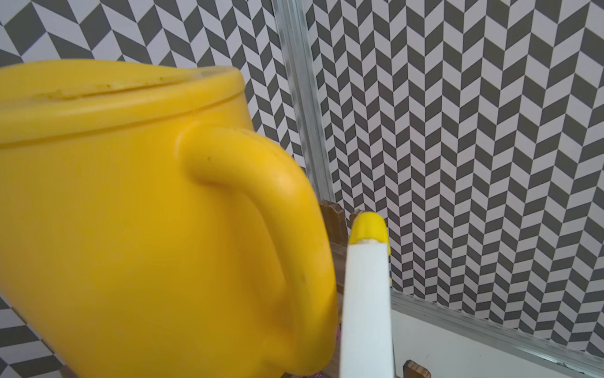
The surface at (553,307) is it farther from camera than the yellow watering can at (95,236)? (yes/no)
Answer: Yes
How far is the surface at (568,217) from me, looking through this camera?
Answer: 0.334 metres
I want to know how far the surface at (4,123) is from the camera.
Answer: 0.076 metres
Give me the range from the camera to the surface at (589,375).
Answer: 0.335 metres
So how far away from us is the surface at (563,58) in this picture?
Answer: 0.287 metres
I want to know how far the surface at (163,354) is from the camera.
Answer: 0.107 metres
